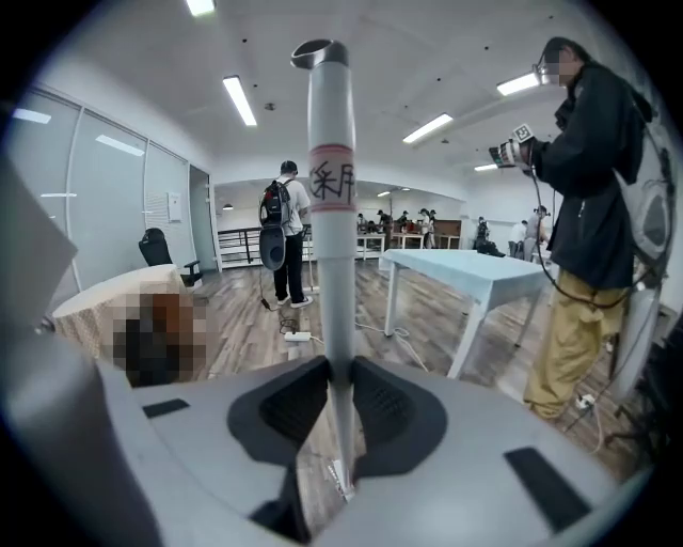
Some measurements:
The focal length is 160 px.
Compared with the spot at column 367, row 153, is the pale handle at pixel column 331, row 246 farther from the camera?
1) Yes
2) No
2
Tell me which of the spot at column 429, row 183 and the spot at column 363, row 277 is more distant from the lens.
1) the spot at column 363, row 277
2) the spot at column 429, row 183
2
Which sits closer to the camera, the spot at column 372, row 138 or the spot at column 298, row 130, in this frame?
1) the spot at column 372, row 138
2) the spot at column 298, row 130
2
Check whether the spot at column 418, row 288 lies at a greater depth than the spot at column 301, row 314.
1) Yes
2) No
1
